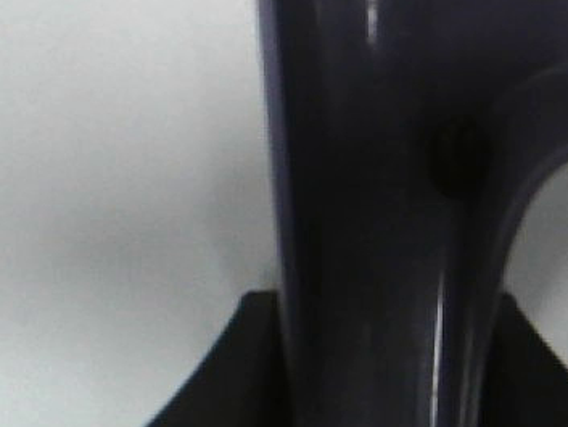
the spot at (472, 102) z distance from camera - 11.5 cm
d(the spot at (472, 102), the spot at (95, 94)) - 5.4 cm
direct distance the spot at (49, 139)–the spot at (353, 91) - 4.4 cm
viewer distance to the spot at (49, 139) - 11.8 cm
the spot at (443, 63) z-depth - 11.3 cm
